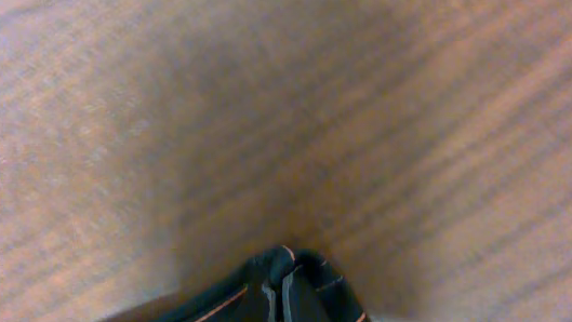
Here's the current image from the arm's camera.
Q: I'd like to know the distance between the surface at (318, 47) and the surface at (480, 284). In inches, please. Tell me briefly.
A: Roughly 3.1 inches.
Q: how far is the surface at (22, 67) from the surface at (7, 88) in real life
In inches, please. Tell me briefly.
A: Looks like 0.3 inches.
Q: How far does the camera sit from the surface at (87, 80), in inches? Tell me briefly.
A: Close to 4.1 inches.
